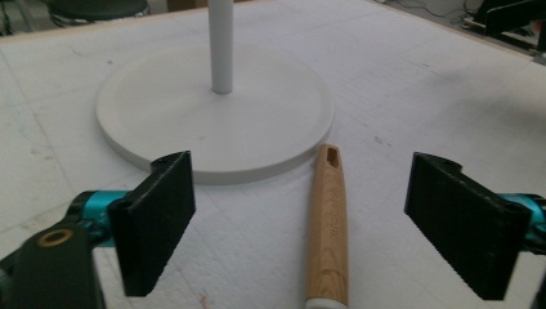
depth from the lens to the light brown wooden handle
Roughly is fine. 16 cm
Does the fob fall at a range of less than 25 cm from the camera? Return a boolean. can't see any fob
